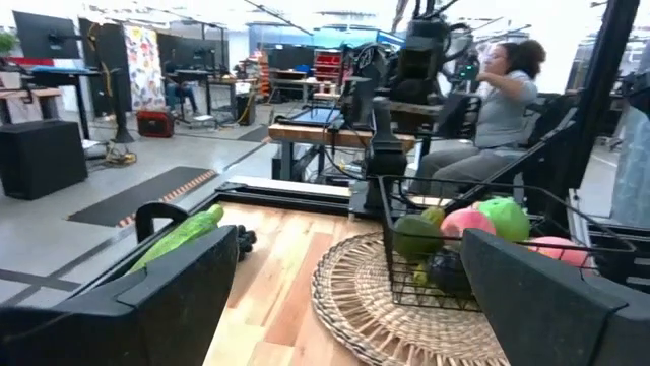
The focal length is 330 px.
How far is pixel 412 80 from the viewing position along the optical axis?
0.45 m

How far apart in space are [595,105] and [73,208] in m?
3.15

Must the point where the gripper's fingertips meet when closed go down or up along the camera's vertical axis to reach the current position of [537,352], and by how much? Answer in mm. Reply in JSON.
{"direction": "down", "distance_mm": 19}

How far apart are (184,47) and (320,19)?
2198 millimetres

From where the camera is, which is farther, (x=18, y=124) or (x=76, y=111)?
(x=76, y=111)

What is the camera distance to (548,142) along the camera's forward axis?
612mm

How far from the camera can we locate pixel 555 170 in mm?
627

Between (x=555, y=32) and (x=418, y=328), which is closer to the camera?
(x=418, y=328)

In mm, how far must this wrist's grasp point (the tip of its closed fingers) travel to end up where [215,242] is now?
46

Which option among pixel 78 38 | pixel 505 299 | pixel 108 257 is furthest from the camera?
pixel 78 38

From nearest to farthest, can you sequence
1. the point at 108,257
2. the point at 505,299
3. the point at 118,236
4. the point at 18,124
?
the point at 505,299
the point at 108,257
the point at 118,236
the point at 18,124

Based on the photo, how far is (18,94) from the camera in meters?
2.81

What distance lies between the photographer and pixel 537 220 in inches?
25.82

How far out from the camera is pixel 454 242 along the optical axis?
0.44 meters

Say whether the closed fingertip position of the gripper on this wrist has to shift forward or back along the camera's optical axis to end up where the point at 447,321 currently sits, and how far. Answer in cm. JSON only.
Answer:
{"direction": "forward", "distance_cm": 30.8}

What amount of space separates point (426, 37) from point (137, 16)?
5801mm

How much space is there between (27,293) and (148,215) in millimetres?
1606

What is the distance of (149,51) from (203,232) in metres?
5.63

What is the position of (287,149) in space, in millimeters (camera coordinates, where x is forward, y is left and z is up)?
(1855, 221, 201)

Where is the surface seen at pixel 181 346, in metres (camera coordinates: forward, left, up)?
(0.072, 0.032, -0.035)

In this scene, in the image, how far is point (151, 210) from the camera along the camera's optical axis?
2.015 feet

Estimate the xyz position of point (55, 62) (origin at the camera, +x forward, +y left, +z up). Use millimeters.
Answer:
(3412, 2853, 1291)

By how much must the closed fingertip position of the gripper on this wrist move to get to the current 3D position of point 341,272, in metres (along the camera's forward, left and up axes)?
(0.404, -0.013, -0.117)

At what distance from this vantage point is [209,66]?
522.2 centimetres

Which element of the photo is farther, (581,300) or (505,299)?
(505,299)

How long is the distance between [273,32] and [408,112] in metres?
5.30

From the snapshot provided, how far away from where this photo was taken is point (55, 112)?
3.18 meters
